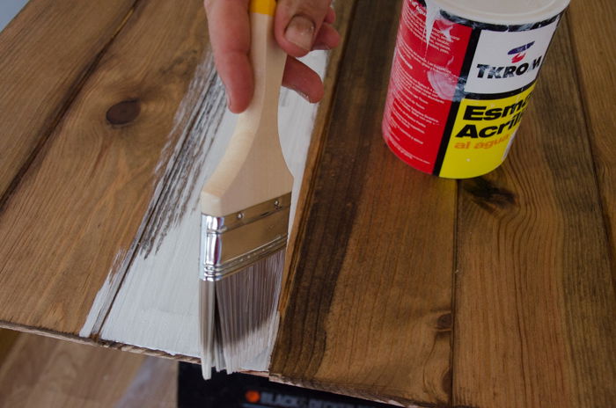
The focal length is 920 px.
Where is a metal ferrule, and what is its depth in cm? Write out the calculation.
Position in the image: (243, 237)
Edge pixels: (201, 263), (289, 208)
Size in pixels = sqrt((289 - 201)^2 + (263 - 208)^2) = 104 px
Physical size ≈ 5.7 cm
Depth = focal length * physical size / size in pixels = 920 * 5.7 / 104 = 50.4 cm
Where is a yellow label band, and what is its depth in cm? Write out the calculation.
Position in the image: (482, 134)
Edge pixels: (447, 177), (533, 84)
Size in pixels = sqrt((533 - 447)^2 + (177 - 84)^2) = 127 px
Physical size ≈ 8.2 cm
Depth = focal length * physical size / size in pixels = 920 * 8.2 / 127 = 59.4 cm
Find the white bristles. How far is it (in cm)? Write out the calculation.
Position in the image: (246, 314)
Edge pixels: (229, 371), (275, 251)
Size in pixels = sqrt((275 - 229)^2 + (371 - 251)^2) = 129 px
Physical size ≈ 7.3 cm
Depth = focal length * physical size / size in pixels = 920 * 7.3 / 129 = 52.1 cm
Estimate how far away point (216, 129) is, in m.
0.652
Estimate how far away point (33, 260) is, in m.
0.562
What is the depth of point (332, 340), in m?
0.537
